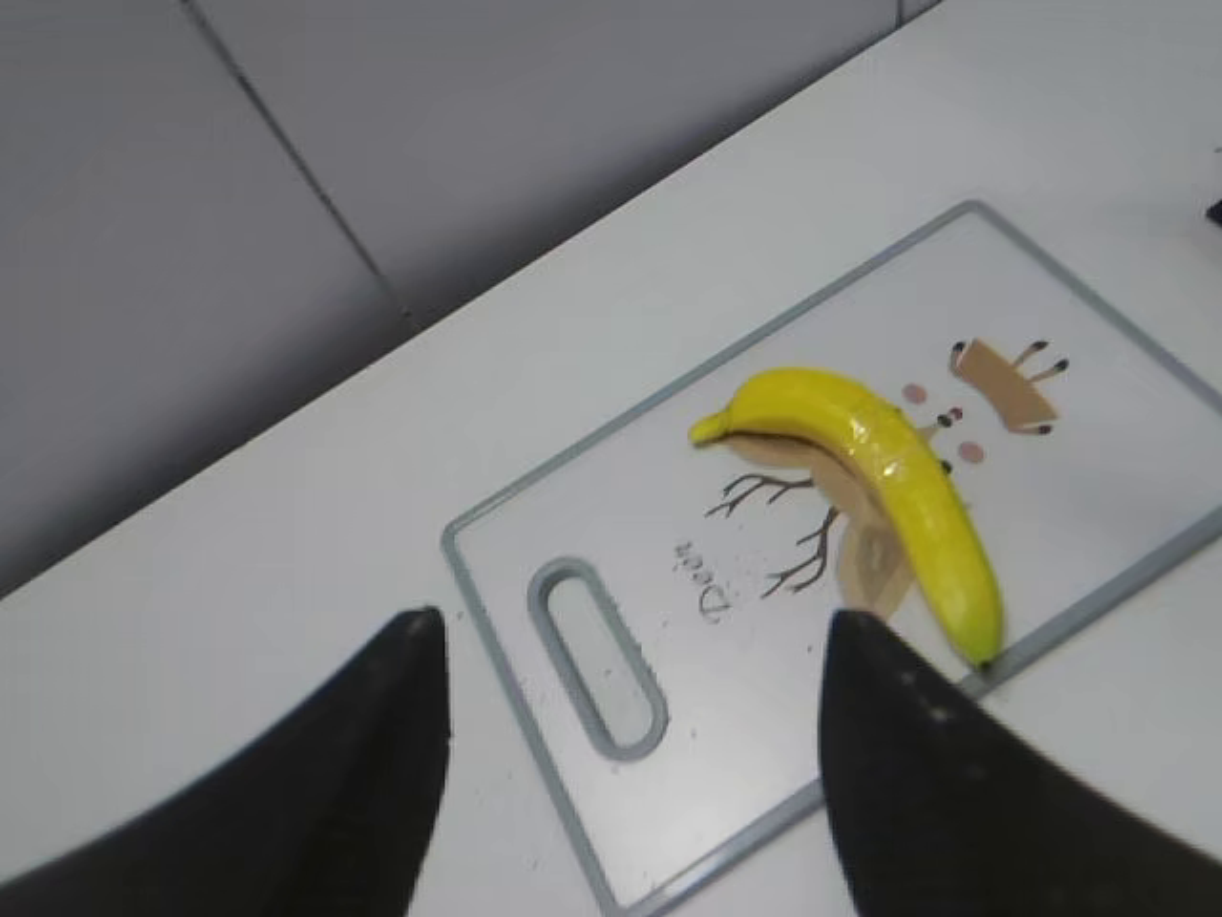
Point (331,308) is 2.6 cm above the table.
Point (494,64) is 11.8 cm above the table.
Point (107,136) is 19.6 cm above the table.
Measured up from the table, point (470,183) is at 5.5 cm.
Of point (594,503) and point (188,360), point (188,360) is higher.
